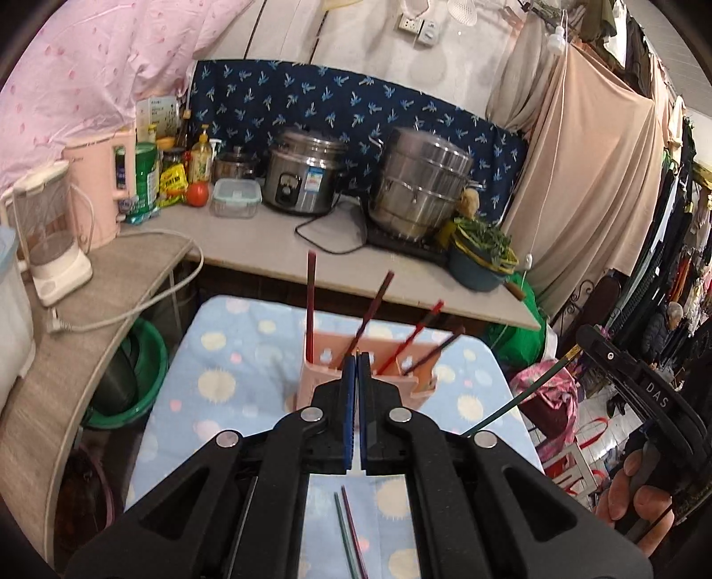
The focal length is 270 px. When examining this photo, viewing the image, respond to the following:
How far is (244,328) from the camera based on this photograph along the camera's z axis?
48.1 centimetres

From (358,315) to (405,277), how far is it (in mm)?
165

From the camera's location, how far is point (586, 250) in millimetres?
975

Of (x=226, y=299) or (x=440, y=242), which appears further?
(x=440, y=242)

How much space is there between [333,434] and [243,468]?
0.097 feet

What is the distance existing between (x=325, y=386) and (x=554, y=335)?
1358mm

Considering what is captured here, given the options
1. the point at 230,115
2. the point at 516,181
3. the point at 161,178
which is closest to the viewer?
the point at 161,178

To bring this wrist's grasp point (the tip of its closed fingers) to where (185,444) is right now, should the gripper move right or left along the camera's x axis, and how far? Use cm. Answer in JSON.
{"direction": "left", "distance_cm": 23.3}

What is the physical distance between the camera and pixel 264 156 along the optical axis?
988 millimetres

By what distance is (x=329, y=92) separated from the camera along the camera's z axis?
0.83 meters

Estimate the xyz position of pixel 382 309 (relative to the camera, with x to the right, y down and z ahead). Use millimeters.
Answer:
(69, 54, 731)

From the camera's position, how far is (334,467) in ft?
0.22

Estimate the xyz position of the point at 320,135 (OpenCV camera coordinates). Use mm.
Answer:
(-114, -482, 758)

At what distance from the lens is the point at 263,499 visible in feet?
0.15

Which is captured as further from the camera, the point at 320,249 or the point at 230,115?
the point at 230,115

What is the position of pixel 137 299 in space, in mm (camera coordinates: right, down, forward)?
(-374, 18, 355)

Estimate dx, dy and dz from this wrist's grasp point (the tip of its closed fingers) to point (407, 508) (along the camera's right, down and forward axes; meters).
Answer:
(0.071, 0.271, 0.155)

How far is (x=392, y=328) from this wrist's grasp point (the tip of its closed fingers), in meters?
0.48

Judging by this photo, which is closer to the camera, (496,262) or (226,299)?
(226,299)

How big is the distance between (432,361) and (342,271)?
35.6cm

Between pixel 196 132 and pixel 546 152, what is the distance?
143.2cm

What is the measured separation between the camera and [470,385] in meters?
0.52

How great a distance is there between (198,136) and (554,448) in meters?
2.00

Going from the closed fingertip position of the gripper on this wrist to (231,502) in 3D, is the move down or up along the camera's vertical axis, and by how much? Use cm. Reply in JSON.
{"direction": "down", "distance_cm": 1.8}

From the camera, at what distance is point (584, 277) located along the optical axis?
1065mm

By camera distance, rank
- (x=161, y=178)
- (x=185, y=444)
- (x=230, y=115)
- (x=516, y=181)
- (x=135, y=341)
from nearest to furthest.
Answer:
(x=185, y=444), (x=135, y=341), (x=161, y=178), (x=230, y=115), (x=516, y=181)

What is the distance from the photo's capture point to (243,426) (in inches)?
13.04
